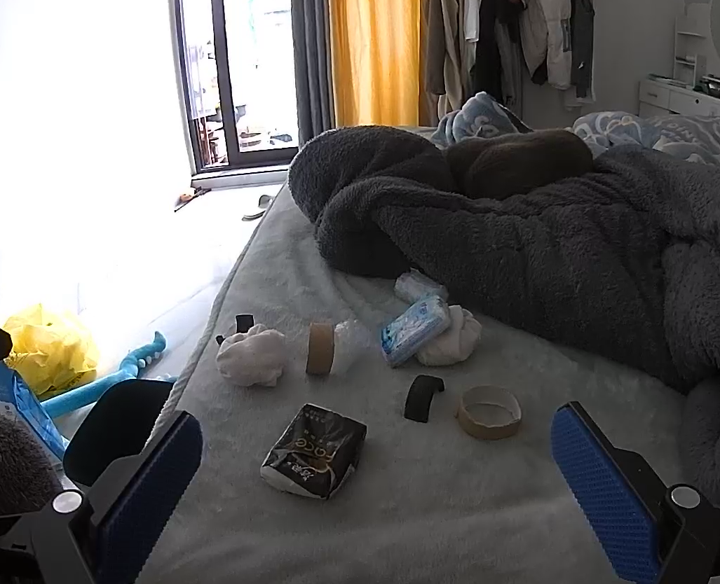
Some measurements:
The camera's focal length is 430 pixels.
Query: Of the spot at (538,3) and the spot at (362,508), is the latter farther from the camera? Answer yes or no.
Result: No.
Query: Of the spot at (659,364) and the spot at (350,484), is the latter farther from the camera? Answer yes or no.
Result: No.
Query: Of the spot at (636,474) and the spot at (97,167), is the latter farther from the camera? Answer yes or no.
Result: Yes.
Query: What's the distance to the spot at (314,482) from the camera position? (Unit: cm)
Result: 26.7
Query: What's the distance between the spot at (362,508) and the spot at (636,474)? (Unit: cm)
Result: 23.2
